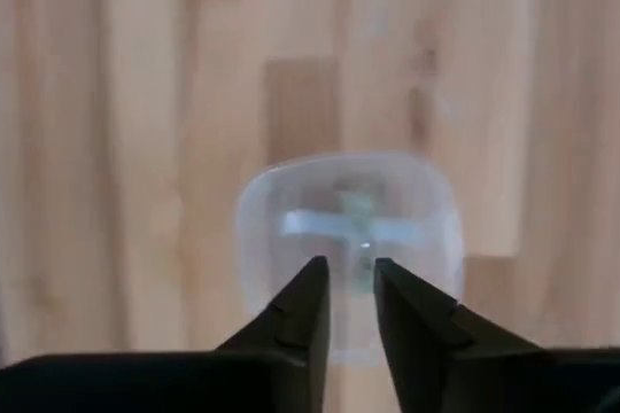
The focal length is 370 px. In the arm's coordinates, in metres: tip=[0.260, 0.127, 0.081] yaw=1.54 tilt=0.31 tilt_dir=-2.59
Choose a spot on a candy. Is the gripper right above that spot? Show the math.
Candy: at (351, 216)
Spot straight below the gripper: (370, 225)
Gap right in the picture: about -0.009 m
Gap up in the picture: about 0.005 m
Picture right, in the arm's axes = (cos(yaw), sin(yaw)) = (cos(1.54), sin(1.54)) = (0.031, 1.000)
Picture up, in the arm's axes = (-sin(yaw), cos(yaw)) = (-1.000, 0.031)
Move = gap right * picture right + gap up * picture up = -0.009 * (0.031, 1.000) + 0.005 * (-1.000, 0.031) = (-0.005, -0.009) m
Target = tip + move = (0.260, 0.127) + (-0.005, -0.009) = (0.255, 0.118) m
Length of the move = sqrt((-0.005)^2 + (-0.009)^2) = 0.010 m
Lined up (within 0.02 m)? 0.010 < 0.02, so yes
